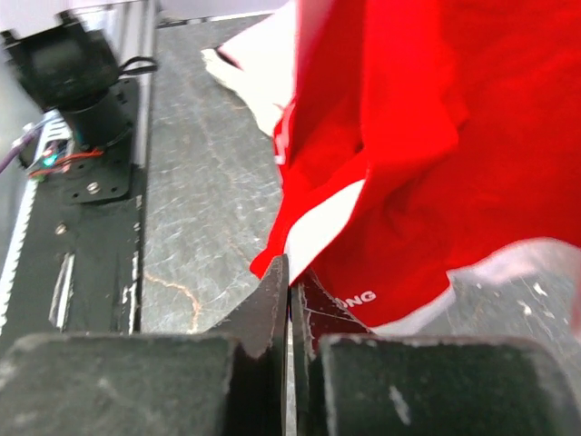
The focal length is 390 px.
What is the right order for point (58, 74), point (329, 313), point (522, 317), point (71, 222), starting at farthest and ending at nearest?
point (71, 222) → point (58, 74) → point (522, 317) → point (329, 313)

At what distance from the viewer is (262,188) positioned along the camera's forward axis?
41.7 centimetres

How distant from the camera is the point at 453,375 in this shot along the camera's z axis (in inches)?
1.25

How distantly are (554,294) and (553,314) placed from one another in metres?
0.019

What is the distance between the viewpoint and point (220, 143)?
45.6cm

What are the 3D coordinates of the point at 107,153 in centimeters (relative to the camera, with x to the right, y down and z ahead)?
(-20.6, -7.3, 44.2)

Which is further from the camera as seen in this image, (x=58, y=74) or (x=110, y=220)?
(x=110, y=220)

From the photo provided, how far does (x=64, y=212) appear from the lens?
0.407m

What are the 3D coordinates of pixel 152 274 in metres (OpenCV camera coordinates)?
(-0.128, 0.053, 0.367)

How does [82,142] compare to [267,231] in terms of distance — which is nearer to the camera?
[267,231]

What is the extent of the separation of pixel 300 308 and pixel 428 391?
63 millimetres

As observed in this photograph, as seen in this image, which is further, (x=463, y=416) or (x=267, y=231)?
(x=267, y=231)

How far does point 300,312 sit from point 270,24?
19.90 inches

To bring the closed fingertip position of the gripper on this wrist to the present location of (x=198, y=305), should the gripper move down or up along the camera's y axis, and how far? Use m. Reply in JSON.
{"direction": "down", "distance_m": 0.060}

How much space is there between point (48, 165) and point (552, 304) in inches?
20.63

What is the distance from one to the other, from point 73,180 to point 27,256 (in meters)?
0.091

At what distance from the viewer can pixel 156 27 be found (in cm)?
60.3

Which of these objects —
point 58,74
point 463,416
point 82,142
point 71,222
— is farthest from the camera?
point 82,142

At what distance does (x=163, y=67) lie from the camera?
541 millimetres

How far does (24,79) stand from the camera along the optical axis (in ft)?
1.128

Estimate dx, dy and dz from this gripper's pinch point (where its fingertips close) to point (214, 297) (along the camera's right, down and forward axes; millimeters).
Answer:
(-68, 54, 202)

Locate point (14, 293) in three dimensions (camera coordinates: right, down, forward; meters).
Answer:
(-0.253, 0.069, 0.358)

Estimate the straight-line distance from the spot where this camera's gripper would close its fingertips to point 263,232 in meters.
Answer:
0.238

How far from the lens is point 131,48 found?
568 mm

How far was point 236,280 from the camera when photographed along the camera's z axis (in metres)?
0.360

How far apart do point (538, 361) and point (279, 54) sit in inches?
19.75

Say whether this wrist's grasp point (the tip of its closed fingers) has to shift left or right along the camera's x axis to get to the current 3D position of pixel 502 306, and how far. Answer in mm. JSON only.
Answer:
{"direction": "right", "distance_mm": 182}
